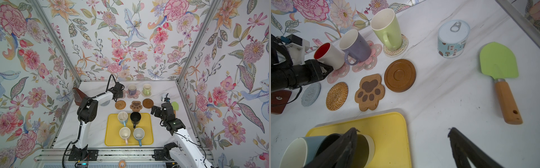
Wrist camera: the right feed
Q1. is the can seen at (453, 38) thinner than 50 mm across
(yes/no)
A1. No

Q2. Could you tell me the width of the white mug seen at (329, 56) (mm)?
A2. ~76 mm

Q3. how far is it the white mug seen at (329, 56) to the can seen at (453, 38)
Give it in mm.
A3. ~435 mm

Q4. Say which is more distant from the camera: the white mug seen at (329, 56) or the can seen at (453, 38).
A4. The white mug

